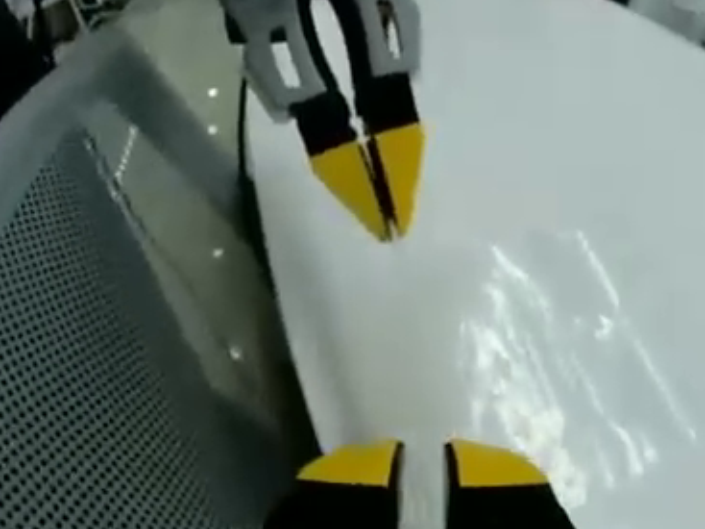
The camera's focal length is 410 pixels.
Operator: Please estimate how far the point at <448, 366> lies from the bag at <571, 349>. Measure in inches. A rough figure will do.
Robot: roughly 3 inches
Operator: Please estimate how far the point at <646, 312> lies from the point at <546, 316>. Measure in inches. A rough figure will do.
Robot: roughly 3 inches
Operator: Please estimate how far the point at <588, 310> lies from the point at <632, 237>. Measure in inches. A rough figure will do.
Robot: roughly 4 inches
